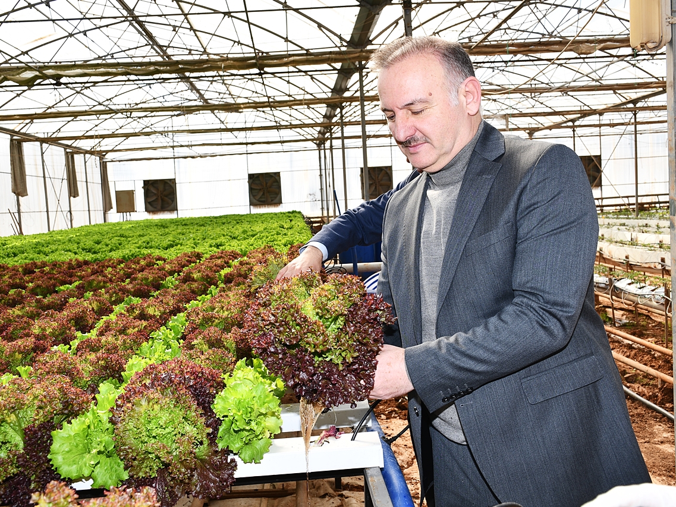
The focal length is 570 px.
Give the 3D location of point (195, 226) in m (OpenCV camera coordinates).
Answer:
(-3.90, -0.75, 15.58)

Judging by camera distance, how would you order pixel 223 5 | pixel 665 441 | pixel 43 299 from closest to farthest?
pixel 43 299 < pixel 665 441 < pixel 223 5

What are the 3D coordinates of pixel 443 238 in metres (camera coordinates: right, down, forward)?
(0.34, -0.05, 1.86)

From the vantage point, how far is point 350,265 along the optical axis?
5.65 metres

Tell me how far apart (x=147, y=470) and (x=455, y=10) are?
520 inches

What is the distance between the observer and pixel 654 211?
2562 cm

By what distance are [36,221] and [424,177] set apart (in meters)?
28.5

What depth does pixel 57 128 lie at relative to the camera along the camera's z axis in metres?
24.1

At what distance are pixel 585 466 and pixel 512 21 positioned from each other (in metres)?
14.5

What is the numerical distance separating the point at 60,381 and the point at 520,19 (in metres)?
14.5

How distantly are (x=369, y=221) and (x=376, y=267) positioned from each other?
2.28 m

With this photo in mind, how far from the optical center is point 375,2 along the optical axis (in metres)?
10.9

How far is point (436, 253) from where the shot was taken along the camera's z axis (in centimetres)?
188

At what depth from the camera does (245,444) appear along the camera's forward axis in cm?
197

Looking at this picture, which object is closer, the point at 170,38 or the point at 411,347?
the point at 411,347

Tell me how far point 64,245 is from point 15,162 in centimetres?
1348

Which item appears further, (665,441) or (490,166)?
(665,441)

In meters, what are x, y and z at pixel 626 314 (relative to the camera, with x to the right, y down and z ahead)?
(5.21, 1.11, 10.27)

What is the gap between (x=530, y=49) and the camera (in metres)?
11.5

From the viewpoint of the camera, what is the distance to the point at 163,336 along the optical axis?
3.05 meters

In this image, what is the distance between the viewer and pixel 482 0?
10998mm

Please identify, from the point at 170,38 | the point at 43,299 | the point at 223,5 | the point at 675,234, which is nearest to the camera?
the point at 675,234
